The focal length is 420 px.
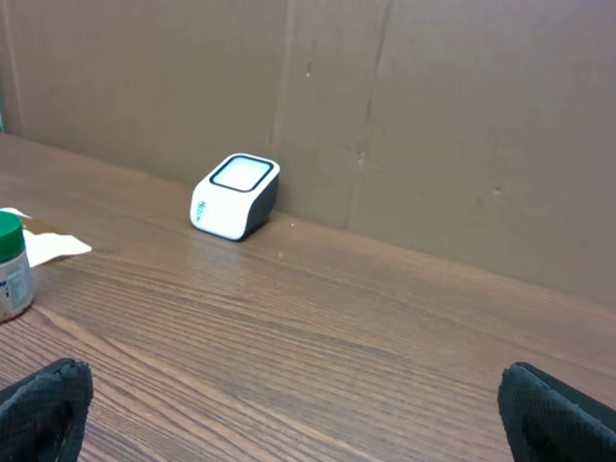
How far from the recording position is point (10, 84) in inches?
36.02

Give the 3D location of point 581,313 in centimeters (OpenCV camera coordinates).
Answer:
(34.9, 10.6, 53.1)

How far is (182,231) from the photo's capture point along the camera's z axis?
22.91 inches

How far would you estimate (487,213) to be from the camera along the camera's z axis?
580 mm

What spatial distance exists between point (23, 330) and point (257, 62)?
1.562ft

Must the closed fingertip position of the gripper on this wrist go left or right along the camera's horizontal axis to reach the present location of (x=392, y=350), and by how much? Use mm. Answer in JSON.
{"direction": "right", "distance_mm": 84}

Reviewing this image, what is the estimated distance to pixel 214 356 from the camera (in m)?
0.368

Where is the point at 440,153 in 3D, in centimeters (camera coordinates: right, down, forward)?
(18.4, -10.7, 57.6)

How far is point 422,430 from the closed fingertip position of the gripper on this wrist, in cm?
27.9

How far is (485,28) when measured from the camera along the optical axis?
508 millimetres

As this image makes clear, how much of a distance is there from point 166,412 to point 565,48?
56.3cm

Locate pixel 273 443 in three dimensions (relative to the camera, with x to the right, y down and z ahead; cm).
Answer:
(-2.4, 15.2, 29.7)

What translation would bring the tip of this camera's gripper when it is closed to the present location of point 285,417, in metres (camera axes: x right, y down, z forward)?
(-0.016, 0.109, 0.225)

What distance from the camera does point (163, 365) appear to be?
13.77 inches

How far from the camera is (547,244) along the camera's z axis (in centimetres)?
56.2

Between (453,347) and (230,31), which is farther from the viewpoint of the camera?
(230,31)

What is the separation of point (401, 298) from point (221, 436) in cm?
27.9

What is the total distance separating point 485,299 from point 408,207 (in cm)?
17.0

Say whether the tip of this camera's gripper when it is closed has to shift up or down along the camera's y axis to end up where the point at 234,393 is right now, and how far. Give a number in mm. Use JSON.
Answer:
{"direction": "down", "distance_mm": 96}

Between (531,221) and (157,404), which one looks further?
(531,221)

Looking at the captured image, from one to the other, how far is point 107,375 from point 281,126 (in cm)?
44.6

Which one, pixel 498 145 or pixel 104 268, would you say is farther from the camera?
pixel 498 145

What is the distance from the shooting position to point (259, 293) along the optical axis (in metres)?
0.471

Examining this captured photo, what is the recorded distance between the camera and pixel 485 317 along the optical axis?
1.615ft

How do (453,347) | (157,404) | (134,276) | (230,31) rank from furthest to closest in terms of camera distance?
(230,31)
(134,276)
(453,347)
(157,404)

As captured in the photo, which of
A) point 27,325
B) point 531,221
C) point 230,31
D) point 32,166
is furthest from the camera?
point 32,166

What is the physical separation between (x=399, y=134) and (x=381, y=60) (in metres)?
0.102
